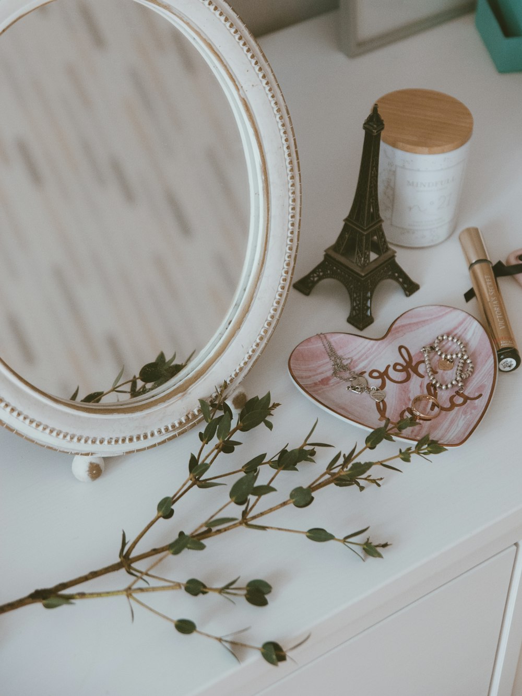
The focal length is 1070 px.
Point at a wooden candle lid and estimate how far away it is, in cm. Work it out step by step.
Pixel: (425, 121)
Edges: (379, 113), (473, 129)
Apparent size = sqrt((473 - 379)^2 + (129 - 113)^2) = 95 px
Actual size ≈ 6.2 cm
Depth = focal length * actual size / apparent size = 1070 * 6.2 / 95 = 69.8 cm
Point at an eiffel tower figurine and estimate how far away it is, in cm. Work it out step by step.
Pixel: (363, 239)
Edges: (354, 325), (375, 106)
Apparent size = sqrt((375 - 354)^2 + (325 - 106)^2) = 220 px
Actual size ≈ 14.3 cm
Depth = focal length * actual size / apparent size = 1070 * 14.3 / 220 = 69.5 cm
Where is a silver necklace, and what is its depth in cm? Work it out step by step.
Pixel: (348, 373)
Edges: (317, 334), (377, 400)
Apparent size = sqrt((377 - 317)^2 + (400 - 334)^2) = 89 px
Actual size ≈ 5.6 cm
Depth = focal length * actual size / apparent size = 1070 * 5.6 / 89 = 67.3 cm
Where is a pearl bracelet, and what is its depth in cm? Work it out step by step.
Pixel: (451, 359)
Edges: (437, 336), (462, 391)
Apparent size = sqrt((462 - 437)^2 + (391 - 336)^2) = 60 px
Actual size ≈ 3.8 cm
Depth = focal length * actual size / apparent size = 1070 * 3.8 / 60 = 67.8 cm
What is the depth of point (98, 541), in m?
0.613
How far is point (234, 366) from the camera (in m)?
0.640
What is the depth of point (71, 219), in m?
0.581
